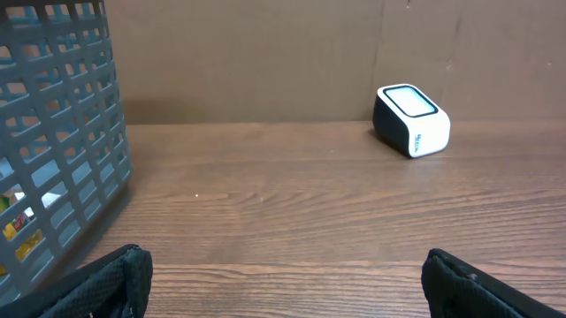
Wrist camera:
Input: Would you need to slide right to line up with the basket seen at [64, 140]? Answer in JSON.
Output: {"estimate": false}
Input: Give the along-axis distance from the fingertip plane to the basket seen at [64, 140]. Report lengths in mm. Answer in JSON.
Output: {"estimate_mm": 161}
